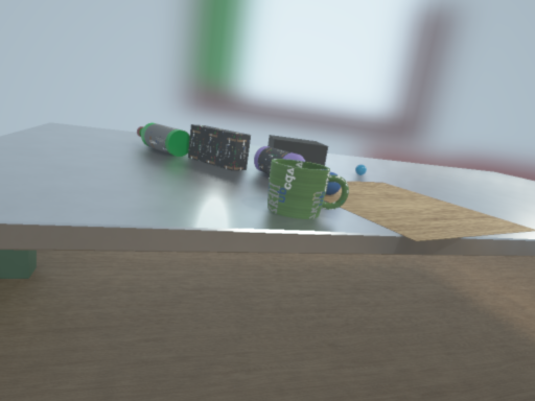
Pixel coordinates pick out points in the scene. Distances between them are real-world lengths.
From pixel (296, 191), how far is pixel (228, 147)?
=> roughly 13.6 inches
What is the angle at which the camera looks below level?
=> roughly 14°
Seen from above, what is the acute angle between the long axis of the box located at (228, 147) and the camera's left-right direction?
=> roughly 41°
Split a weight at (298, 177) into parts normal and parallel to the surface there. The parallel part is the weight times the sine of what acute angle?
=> roughly 90°
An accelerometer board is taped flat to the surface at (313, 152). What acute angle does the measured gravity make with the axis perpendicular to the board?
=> roughly 90°
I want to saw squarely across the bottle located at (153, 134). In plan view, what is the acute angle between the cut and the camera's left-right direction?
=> roughly 46°
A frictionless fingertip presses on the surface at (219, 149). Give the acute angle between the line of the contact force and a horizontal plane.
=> roughly 0°
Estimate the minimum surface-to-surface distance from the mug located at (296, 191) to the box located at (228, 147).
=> roughly 9.8 inches
